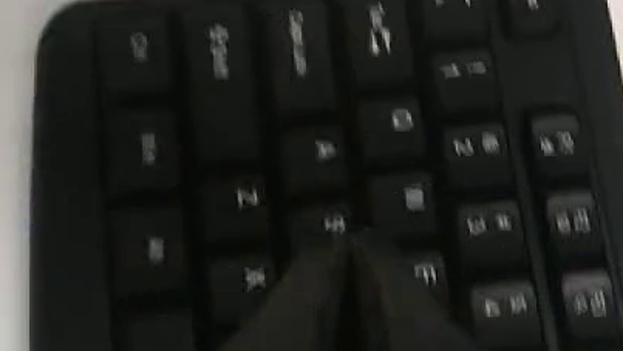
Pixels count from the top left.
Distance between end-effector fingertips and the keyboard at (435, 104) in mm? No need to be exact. 72
